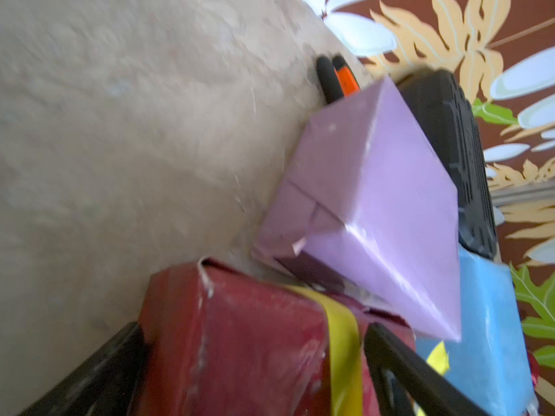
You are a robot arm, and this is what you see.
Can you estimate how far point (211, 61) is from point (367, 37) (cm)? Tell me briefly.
They're about 27.9 centimeters apart.

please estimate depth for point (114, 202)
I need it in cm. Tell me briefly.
It's 11.6 centimeters away.

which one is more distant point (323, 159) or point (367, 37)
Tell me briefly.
Probably point (367, 37).

